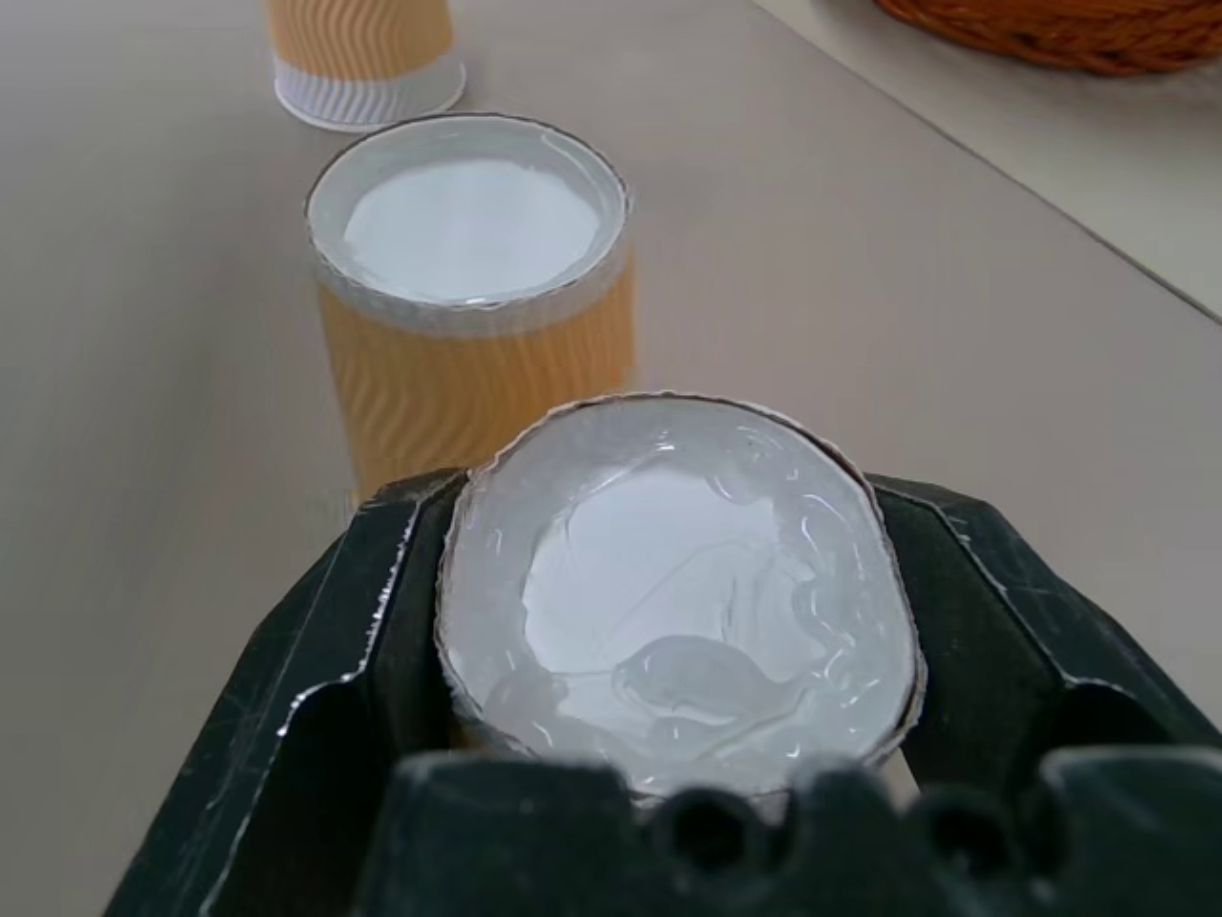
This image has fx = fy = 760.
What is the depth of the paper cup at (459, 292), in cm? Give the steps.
Actual size ≈ 5.1 cm
Opposite edges: (323, 324), (628, 253)
Apparent size = √((628 - 323)² + (324 - 253)²) = 313 px
Distance = focal length × actual size / apparent size = 760 × 5.1 / 313 = 12.4 cm
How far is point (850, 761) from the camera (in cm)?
6.0
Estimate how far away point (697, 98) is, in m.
0.302
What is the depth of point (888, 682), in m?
0.066
